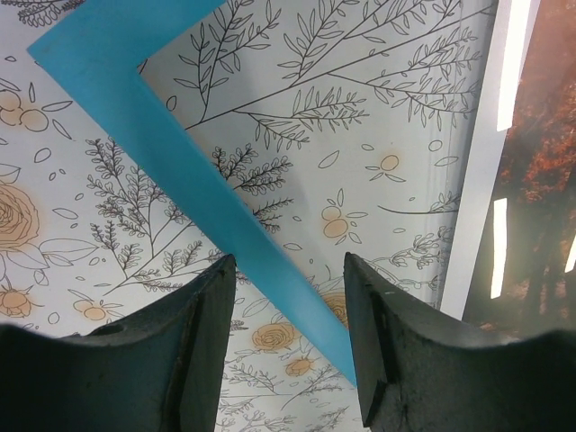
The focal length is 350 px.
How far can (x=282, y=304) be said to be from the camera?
0.203 meters

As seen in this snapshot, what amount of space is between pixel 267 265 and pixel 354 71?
0.103m

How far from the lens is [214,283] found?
0.107 meters

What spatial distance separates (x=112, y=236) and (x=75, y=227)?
1.6 cm

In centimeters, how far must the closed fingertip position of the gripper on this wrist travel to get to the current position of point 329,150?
5.3

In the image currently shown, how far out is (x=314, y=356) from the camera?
0.789 feet

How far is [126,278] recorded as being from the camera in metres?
0.181

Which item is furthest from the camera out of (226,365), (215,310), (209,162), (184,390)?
(226,365)

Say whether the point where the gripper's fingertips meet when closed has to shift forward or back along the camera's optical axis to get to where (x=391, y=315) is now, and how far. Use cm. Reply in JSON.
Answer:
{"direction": "back", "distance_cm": 6.7}

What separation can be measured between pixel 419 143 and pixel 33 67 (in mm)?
156

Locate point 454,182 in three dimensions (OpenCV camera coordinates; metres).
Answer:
(0.081, -0.017, 0.176)

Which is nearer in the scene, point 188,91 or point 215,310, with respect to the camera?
point 215,310

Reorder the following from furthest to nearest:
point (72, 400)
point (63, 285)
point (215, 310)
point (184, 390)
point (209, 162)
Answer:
point (63, 285) → point (209, 162) → point (215, 310) → point (184, 390) → point (72, 400)

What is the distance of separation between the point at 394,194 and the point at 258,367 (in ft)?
0.489

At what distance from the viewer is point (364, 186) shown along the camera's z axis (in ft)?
0.559

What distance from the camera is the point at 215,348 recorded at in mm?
107

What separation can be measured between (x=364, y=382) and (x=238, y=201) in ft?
0.307

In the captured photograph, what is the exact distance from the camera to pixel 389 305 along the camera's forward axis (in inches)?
3.51

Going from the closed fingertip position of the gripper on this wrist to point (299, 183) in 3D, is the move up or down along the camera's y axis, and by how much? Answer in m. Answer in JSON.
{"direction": "up", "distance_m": 0.035}

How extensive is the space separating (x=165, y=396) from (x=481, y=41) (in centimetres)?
16.2

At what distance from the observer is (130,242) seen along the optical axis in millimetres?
169

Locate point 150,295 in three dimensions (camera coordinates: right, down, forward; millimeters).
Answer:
(-77, 42, 189)

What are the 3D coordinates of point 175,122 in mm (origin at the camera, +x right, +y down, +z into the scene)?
(-47, -37, 140)

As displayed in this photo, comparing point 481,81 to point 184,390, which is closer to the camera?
point 184,390

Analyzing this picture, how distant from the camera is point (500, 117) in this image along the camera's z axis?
0.159 metres

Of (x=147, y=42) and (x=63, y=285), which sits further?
(x=63, y=285)

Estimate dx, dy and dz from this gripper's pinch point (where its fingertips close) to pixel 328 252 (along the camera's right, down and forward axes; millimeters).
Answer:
(21, -1, 41)
